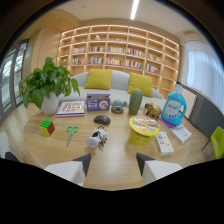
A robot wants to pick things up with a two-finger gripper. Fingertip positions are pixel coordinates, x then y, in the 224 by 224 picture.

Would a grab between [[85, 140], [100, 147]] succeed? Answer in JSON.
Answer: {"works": true}

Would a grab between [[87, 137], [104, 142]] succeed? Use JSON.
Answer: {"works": true}

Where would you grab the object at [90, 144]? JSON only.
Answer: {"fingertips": [[88, 134], [107, 139]]}

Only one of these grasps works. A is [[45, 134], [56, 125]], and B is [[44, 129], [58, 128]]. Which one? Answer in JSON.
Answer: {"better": "A", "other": "finger_hits_object"}

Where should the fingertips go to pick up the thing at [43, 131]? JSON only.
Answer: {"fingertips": [[41, 131], [55, 125]]}

